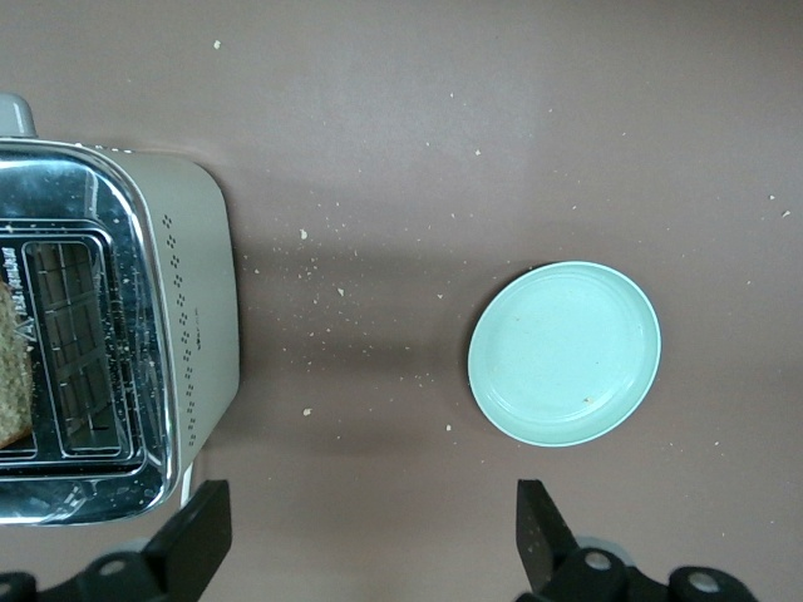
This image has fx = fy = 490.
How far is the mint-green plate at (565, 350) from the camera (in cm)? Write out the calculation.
Physical size ≈ 20.1 cm
Edge pixels: (494, 423), (634, 283)
Size in pixels = √((634 − 494)² + (423 − 283)²) = 198 px
Distance from the camera = focal length × physical size / size in pixels = 490 × 20.1 / 198 = 49.7 cm
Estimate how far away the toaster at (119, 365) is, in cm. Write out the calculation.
Physical size ≈ 24.1 cm
Edge pixels: (119, 149), (119, 518)
Size in pixels = 518 − 149 = 369 px
Distance from the camera = focal length × physical size / size in pixels = 490 × 24.1 / 369 = 32.0 cm
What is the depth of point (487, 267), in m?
0.485
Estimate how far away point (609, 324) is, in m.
0.504
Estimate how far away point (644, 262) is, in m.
0.495
